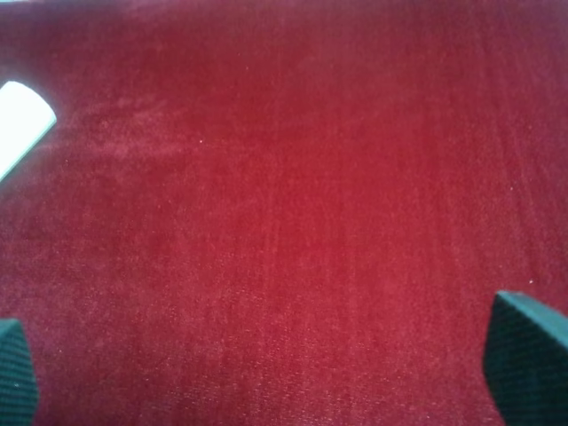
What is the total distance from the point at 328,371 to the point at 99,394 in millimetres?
151

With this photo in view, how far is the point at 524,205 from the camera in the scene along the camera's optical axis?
1.400ft

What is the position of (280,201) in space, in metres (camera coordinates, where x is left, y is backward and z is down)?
(0.008, -0.440, -0.019)

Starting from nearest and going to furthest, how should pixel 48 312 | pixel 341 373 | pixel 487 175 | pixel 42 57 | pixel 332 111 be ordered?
pixel 341 373 < pixel 48 312 < pixel 487 175 < pixel 332 111 < pixel 42 57

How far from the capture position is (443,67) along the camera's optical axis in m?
0.514

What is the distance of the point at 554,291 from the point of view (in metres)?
0.386

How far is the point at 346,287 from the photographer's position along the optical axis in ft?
1.296

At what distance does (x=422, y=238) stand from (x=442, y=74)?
182 mm

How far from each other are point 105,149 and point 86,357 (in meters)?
0.188

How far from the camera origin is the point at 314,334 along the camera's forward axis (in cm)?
37.7

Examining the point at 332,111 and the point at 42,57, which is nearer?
the point at 332,111

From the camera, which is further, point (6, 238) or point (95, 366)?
point (6, 238)

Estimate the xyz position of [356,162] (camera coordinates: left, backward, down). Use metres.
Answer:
(-0.056, -0.457, -0.052)

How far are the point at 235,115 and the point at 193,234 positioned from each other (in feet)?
0.425

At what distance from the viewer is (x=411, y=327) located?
0.376m

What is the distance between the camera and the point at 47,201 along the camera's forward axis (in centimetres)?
45.0

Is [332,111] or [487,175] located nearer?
[487,175]

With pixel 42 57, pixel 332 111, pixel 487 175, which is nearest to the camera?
pixel 487 175

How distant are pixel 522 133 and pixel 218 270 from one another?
0.281 meters

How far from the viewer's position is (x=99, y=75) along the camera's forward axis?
20.85 inches

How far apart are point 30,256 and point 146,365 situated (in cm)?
13.5

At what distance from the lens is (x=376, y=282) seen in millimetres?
396

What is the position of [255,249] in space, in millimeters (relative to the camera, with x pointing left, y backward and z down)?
(26, -415, 20)
